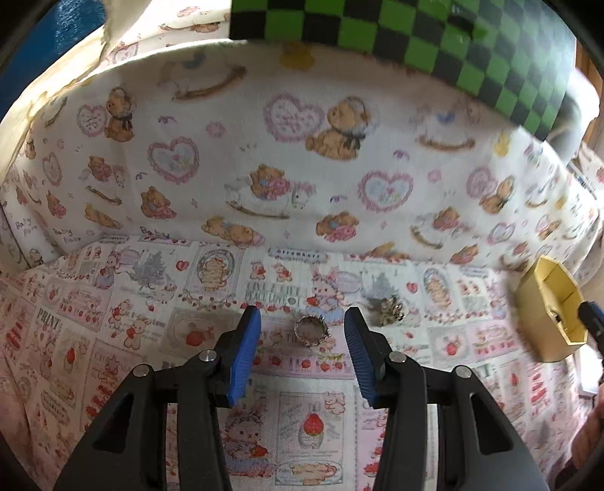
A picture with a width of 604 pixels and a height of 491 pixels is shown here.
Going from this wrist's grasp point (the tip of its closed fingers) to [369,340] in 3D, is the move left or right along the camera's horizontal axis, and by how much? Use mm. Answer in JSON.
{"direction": "right", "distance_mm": 27}

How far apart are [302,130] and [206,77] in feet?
0.185

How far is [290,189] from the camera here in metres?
0.133

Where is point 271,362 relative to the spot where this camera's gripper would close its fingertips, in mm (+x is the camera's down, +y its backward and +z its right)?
(25, 14, -16)

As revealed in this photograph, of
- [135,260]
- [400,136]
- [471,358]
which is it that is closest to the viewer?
[400,136]

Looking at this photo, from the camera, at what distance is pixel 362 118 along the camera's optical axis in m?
0.098

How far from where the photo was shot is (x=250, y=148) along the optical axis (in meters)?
0.112

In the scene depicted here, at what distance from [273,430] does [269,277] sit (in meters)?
0.096

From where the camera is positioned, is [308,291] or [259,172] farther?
[308,291]

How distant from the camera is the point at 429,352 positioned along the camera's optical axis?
0.426ft

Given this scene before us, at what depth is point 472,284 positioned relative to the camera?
170mm

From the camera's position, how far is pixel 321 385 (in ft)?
0.366

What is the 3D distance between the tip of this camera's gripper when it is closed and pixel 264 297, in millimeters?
26

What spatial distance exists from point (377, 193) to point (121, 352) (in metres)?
0.190

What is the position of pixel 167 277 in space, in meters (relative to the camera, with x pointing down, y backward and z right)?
(0.018, -0.144, -0.094)

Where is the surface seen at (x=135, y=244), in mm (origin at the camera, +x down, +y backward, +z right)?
(-6, -160, -139)

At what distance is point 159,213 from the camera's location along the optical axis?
0.145 m

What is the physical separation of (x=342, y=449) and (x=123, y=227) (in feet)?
0.737

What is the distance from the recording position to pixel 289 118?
0.099 metres

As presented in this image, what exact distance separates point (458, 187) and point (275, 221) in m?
0.128

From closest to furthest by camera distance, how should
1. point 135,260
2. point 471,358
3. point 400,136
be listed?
1. point 400,136
2. point 471,358
3. point 135,260

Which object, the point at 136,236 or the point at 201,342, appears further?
the point at 136,236

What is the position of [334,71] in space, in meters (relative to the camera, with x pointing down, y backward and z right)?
(-0.081, -0.080, 0.015)

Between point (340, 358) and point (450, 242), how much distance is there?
0.428ft

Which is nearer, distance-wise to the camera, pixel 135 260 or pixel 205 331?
pixel 205 331

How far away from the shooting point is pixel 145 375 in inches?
2.39

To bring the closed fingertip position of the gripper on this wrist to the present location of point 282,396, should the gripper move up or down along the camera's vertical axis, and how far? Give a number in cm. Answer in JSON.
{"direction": "down", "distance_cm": 4.1}
